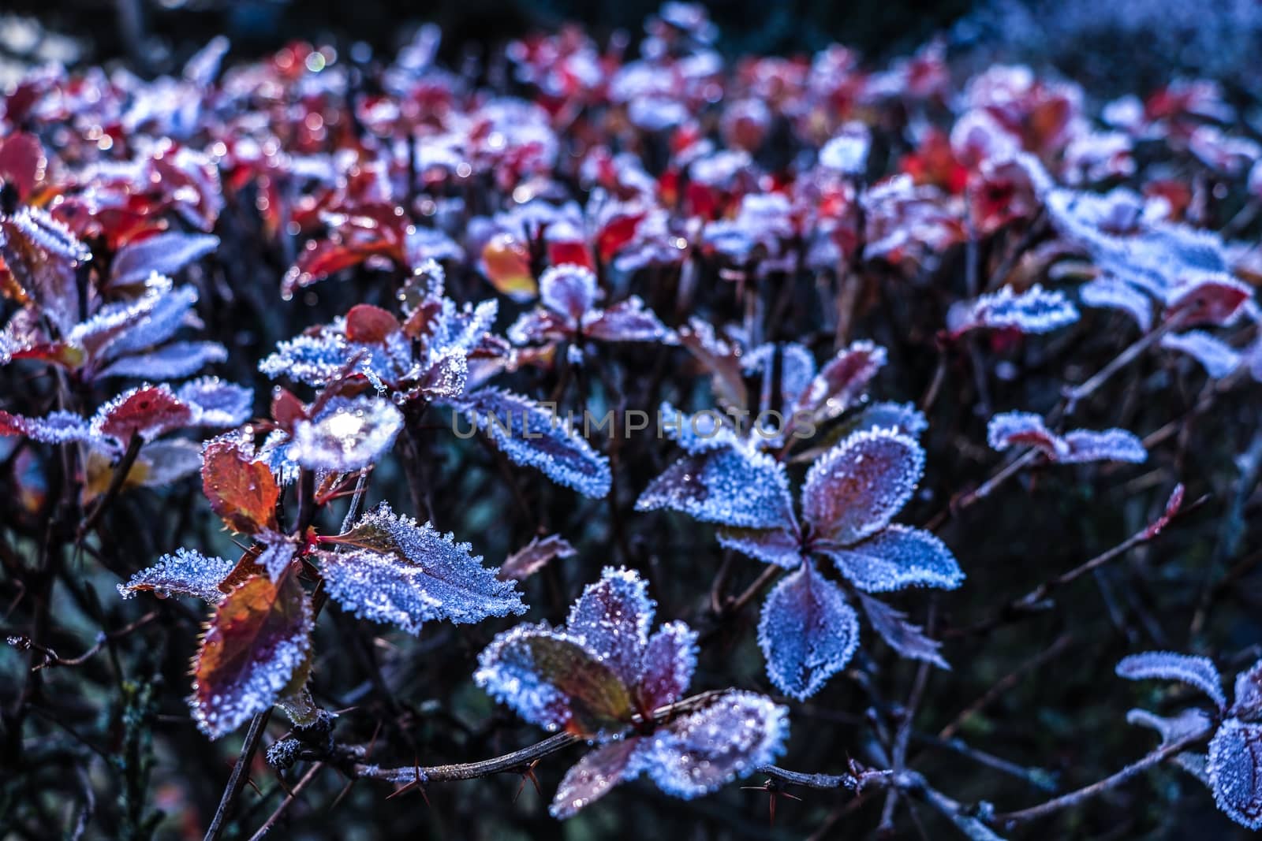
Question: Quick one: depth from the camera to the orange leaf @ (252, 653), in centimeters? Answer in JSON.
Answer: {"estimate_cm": 18.4}

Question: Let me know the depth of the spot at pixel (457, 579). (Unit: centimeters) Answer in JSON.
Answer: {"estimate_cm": 19.8}

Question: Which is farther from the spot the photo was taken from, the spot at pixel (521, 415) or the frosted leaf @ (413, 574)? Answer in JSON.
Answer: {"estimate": "spot at pixel (521, 415)"}

